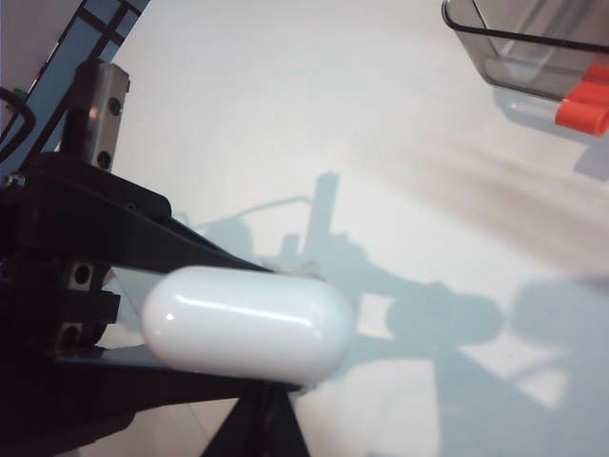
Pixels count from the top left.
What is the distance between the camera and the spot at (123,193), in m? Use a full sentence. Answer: The range from the camera to the spot at (123,193) is 0.154 meters.
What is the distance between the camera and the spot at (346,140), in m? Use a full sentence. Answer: The range from the camera to the spot at (346,140) is 0.311 meters.
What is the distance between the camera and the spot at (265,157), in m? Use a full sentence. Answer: The range from the camera to the spot at (265,157) is 0.359 meters.
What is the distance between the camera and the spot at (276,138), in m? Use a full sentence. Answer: The range from the camera to the spot at (276,138) is 0.360 meters.
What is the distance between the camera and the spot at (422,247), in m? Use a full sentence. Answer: The range from the camera to the spot at (422,247) is 0.245 meters.
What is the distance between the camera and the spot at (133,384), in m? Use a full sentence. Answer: The range from the camera to the spot at (133,384) is 0.115 meters.
